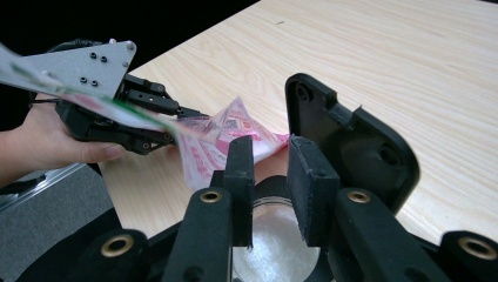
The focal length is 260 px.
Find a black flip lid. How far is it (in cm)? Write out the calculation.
Location: (345, 141)
Edges: (286, 101), (414, 188)
Size in the image = sqrt((414 - 286)^2 + (188 - 101)^2) = 155 px
Physical size ≈ 7.2 cm
Depth = focal length * physical size / size in the image = 260 * 7.2 / 155 = 12.1 cm
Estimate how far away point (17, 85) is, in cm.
16.1
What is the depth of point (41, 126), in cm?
23.0
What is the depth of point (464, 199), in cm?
22.4
